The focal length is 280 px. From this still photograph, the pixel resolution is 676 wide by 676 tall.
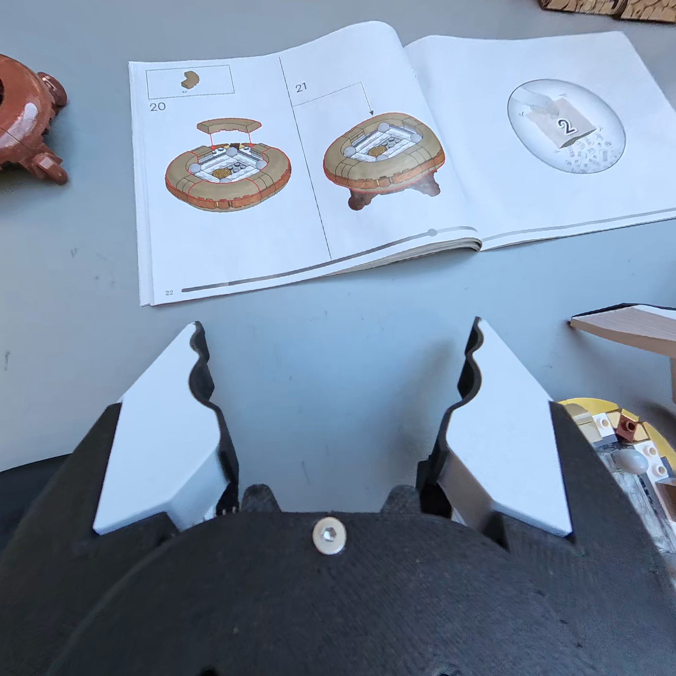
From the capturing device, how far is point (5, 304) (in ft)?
0.468

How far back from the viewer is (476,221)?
0.575 feet

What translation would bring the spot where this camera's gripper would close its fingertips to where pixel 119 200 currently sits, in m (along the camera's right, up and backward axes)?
(-0.125, 0.065, -0.010)

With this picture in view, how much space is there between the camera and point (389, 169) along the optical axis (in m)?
0.167

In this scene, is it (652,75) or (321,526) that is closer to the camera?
(321,526)

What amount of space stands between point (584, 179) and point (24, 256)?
0.343m

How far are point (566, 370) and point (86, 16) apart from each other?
0.391m

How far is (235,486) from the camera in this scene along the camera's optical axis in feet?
0.417

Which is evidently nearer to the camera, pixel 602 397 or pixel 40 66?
pixel 602 397

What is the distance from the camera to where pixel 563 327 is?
0.162 metres

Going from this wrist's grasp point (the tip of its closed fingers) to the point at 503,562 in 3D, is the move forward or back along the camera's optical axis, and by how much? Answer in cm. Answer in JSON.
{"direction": "back", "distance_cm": 10.6}

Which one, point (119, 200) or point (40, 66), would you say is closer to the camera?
point (119, 200)

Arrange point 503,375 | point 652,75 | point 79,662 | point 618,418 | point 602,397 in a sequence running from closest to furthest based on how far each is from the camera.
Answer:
1. point 79,662
2. point 503,375
3. point 618,418
4. point 602,397
5. point 652,75

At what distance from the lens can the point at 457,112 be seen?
0.655ft

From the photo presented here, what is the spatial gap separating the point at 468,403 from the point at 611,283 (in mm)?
167

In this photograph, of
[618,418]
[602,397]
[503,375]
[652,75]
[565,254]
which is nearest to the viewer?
[503,375]

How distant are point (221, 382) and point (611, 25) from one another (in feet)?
1.380

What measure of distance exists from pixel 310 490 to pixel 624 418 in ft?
0.494

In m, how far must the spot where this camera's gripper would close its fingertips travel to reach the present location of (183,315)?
0.081

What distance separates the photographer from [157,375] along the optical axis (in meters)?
0.093

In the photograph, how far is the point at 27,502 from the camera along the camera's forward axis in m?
0.106

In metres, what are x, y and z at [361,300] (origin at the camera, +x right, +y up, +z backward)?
(0.013, 0.021, -0.159)

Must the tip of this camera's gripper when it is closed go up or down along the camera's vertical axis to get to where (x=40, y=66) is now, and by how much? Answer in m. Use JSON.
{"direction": "up", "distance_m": 0.162}

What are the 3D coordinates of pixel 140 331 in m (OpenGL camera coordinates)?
(-0.100, 0.003, -0.144)

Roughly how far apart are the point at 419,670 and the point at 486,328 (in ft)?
0.340

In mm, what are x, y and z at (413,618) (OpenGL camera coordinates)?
(11, -41, -41)

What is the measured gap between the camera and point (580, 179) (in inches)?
7.58
